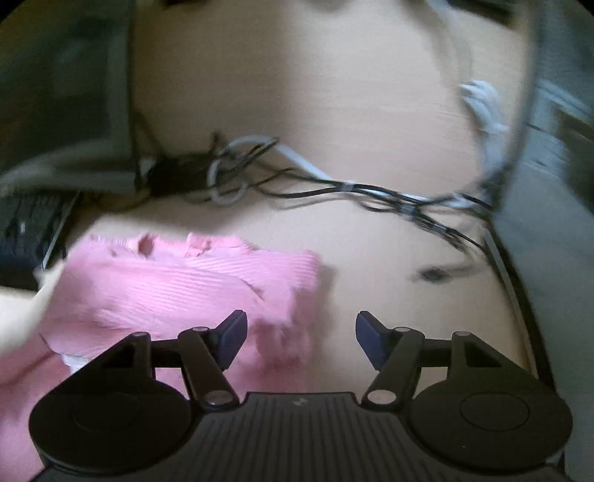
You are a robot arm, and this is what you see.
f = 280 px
Between the point at 257,87 and the point at 69,312, the one that lies farther from the camera is the point at 257,87.
Between the point at 249,371 and the point at 219,278, the one that lies farther from the camera is the point at 219,278.
Between the point at 413,340 and the point at 334,130, the one that lies farther from the camera is the point at 334,130.
The camera sees the point at 104,290 at a depth of 176 mm.
Between the point at 69,312 and the point at 219,278, the distance is 134 mm.
The Euclidean distance from the point at 257,87 to the point at 249,371 measures 332 mm.
